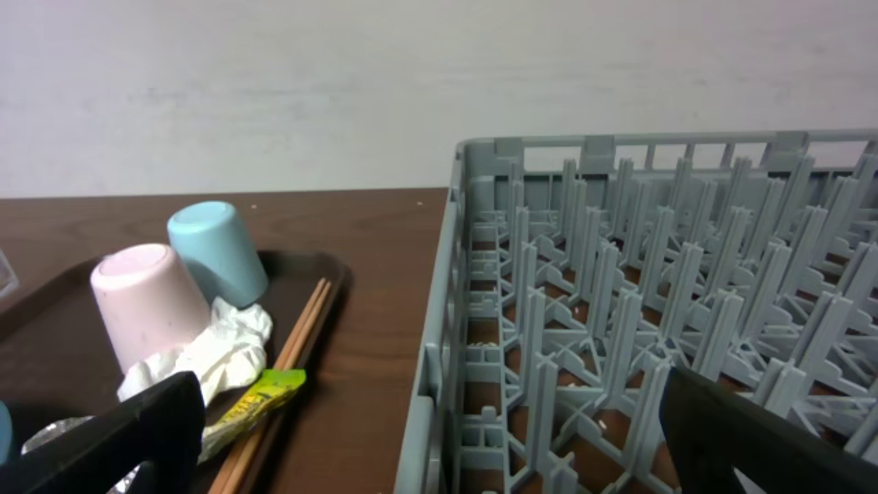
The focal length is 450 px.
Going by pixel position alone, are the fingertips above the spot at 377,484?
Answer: yes
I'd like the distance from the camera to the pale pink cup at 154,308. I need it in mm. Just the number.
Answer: 310
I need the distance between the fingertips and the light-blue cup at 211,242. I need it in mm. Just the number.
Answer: 334
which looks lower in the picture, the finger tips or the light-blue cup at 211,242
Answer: the finger tips
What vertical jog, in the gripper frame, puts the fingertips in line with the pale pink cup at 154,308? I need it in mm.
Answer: 98 down
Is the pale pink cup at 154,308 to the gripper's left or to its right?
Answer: left
